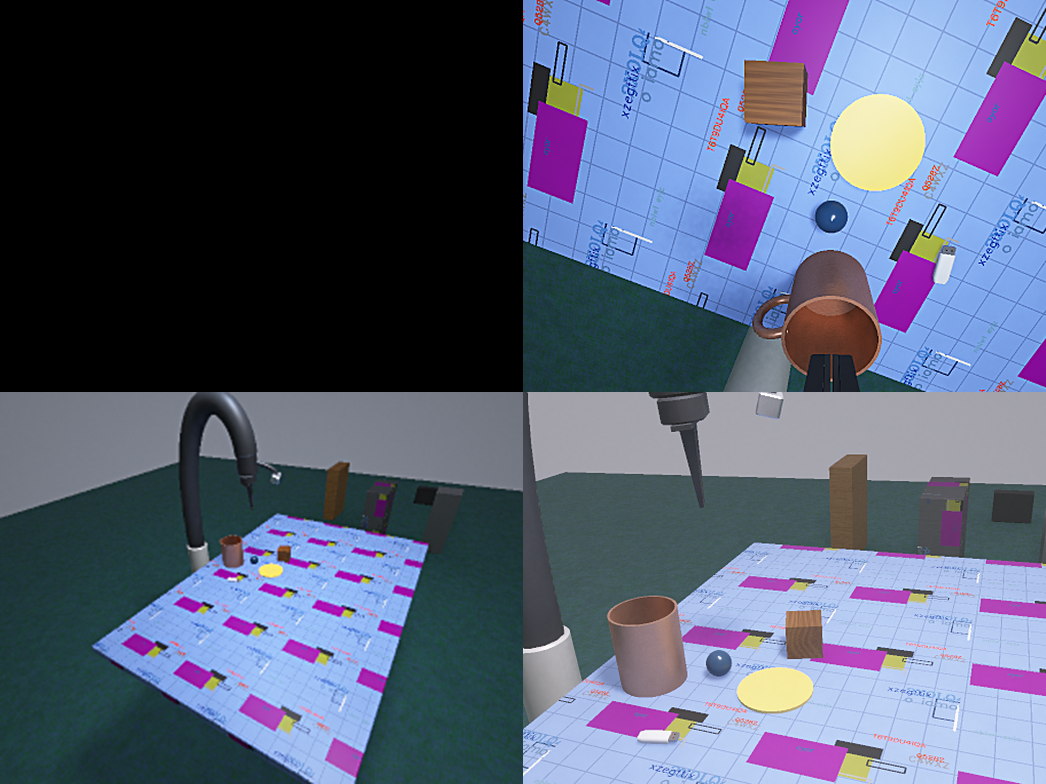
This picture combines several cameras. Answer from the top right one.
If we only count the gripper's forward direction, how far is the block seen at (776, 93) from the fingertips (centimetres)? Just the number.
18.8
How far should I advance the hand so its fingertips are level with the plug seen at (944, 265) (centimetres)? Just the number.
22.1
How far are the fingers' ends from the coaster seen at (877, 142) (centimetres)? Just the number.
24.4
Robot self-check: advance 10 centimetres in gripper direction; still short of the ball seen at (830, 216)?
Yes
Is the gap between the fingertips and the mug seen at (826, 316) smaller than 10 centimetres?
No
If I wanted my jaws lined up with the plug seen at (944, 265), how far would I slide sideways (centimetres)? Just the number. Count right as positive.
+12.9
